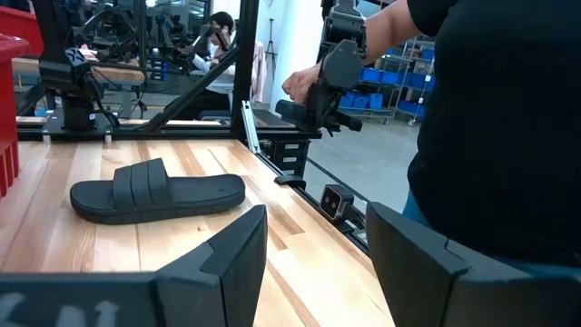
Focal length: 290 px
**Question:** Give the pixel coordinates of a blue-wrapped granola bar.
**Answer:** Not visible

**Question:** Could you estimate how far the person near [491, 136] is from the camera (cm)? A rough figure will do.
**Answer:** 40

